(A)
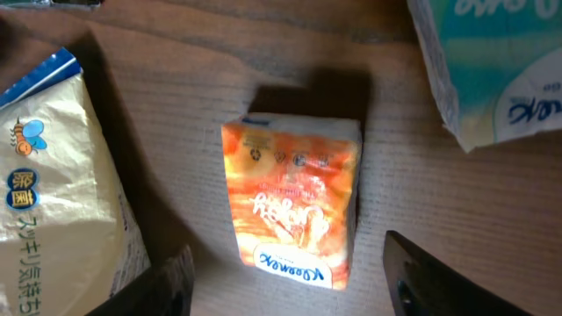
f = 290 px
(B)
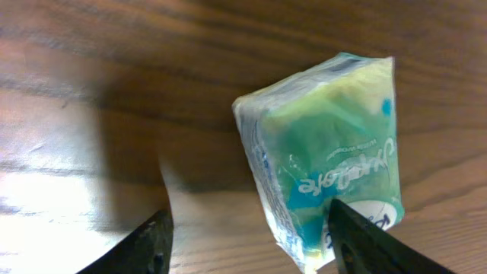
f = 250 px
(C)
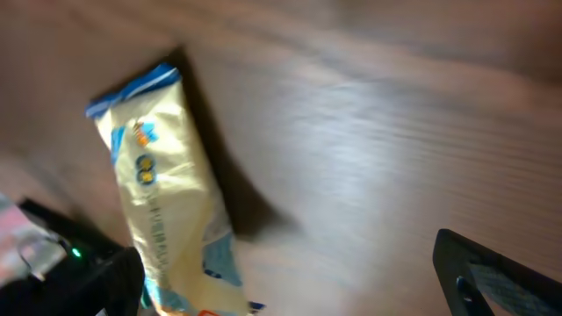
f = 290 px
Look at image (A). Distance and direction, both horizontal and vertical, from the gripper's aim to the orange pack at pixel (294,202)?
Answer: 0.6 centimetres to the right, 0.9 centimetres up.
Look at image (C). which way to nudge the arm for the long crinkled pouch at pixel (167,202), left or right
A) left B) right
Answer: A
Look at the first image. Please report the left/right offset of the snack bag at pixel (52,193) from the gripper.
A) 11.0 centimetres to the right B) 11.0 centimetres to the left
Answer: B
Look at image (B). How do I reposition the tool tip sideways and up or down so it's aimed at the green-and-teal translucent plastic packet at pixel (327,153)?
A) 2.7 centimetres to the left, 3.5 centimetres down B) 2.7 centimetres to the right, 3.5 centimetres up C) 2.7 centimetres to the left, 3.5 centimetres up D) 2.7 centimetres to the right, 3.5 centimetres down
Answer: B
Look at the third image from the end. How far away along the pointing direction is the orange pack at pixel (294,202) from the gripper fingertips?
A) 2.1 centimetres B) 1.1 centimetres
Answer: A
